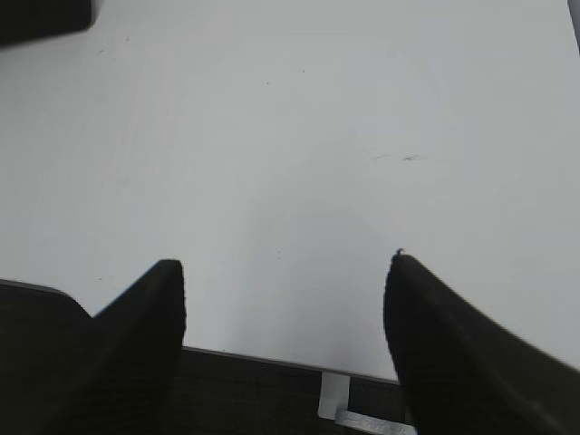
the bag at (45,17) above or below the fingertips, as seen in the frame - above
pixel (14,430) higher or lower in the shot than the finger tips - lower
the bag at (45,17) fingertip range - 38.8 centimeters
